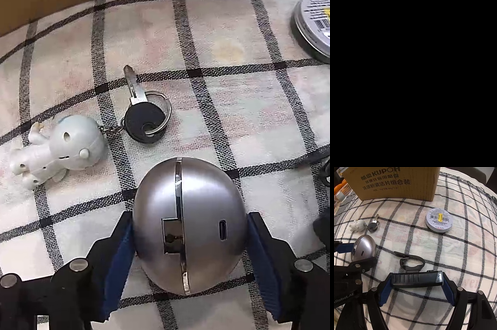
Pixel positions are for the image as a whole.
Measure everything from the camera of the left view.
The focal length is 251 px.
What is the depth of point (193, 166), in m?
0.106
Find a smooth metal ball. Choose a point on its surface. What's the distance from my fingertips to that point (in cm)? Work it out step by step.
Where the fingertips would meet: at (190, 220), depth ≈ 13.1 cm
Smooth metal ball: at (187, 223), depth ≈ 9.6 cm
Forward = object depth − fingertip depth = 9.6 − 13.1 = -3.5 cm
Right of the fingertips ≈ -0.1 cm
Down from the fingertips ≈ -0.8 cm
Straight-line distance = √(forward² + right² + down²) = √((-3.5)² + (-0.1)² + (-0.8)²) = 3.6 cm
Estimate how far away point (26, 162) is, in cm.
10.3
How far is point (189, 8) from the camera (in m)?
0.139
